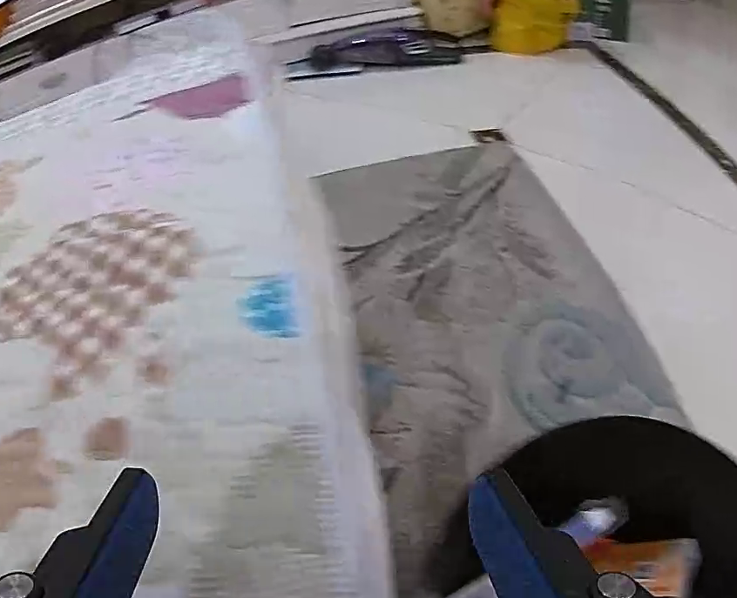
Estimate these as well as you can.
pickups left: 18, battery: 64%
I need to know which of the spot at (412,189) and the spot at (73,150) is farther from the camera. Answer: The more distant is the spot at (412,189).
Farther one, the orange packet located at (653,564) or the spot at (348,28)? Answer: The spot at (348,28), I'd say.
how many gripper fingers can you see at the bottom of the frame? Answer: There are two gripper fingers in view.
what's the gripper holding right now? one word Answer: nothing
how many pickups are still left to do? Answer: 18 pickups
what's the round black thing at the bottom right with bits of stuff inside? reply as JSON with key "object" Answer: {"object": "bin"}
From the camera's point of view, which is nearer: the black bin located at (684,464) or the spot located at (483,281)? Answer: It looks like the black bin is nearer.
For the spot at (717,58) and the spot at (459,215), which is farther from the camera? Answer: Probably the spot at (717,58).
